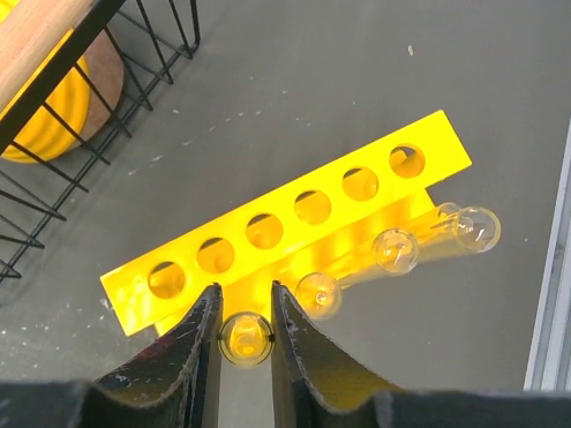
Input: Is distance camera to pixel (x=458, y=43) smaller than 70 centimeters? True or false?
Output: true
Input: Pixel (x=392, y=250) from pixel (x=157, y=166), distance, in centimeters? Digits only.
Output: 24.5
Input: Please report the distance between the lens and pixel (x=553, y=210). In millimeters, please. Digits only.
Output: 379
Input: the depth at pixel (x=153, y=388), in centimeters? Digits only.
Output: 6.9
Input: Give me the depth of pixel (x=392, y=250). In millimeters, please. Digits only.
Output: 169
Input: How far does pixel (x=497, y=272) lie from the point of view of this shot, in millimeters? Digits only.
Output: 364
